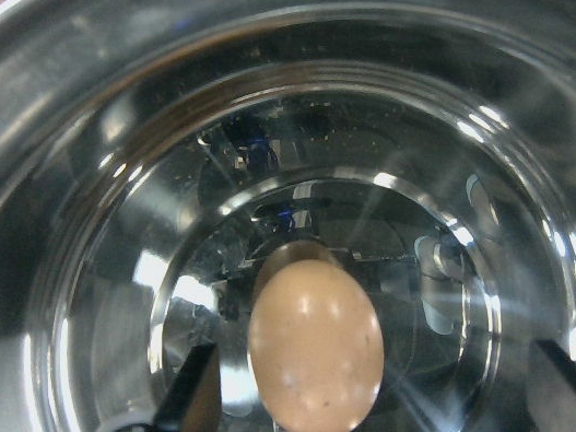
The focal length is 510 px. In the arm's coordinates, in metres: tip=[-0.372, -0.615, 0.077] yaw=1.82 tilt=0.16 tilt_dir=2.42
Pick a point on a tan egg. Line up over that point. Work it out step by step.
Tan egg: pixel (314, 335)
Going straight down, the gripper lands at: (369, 353)
Error right in the image ~ -0.018 m
Error up in the image ~ 0.010 m
Image right, in the arm's axes = (cos(yaw), sin(yaw)) = (cos(1.82), sin(1.82)) = (-0.247, 0.969)
Image up, in the arm's axes = (-sin(yaw), cos(yaw)) = (-0.969, -0.247)
Move = error right * image right + error up * image up = -0.018 * (-0.247, 0.969) + 0.010 * (-0.969, -0.247) = (-0.005, -0.020) m
New position = tip + move = (-0.372, -0.615) + (-0.005, -0.020) = (-0.377, -0.635) m
Distance to move = sqrt((-0.005)**2 + (-0.020)**2) = 0.021 m
Lined up before moving (within 0.02 m)? 0.021 >= 0.02, so no
